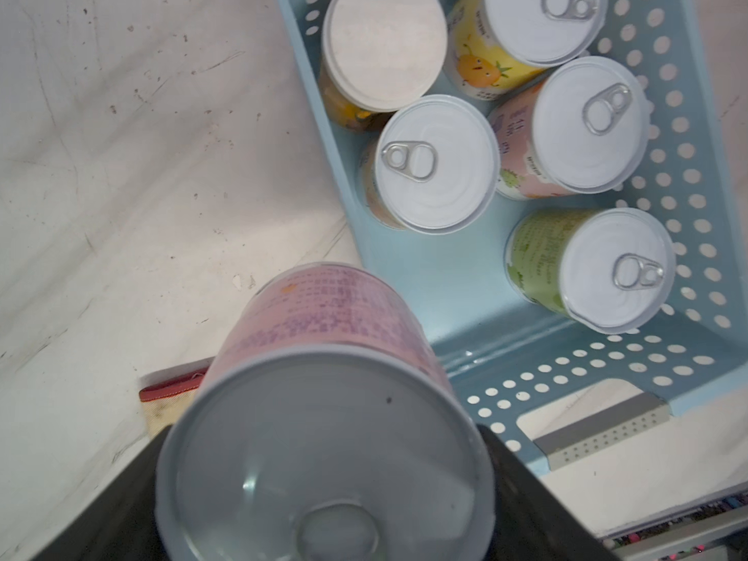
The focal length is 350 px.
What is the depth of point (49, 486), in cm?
26.1
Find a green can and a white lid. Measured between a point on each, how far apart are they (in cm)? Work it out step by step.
Green can: pixel (588, 261), depth ~ 21.5 cm
White lid: pixel (384, 36), depth ~ 17.8 cm
Gap across the image ~ 17.3 cm
Depth gap = 21.5 - 17.8 = 3.7 cm
Total distance = sqrt(gap across the image**2 + depth gap**2) = sqrt(17.3**2 + 3.7**2) = 17.7 cm
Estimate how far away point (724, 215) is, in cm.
19.8
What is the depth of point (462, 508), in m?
0.076
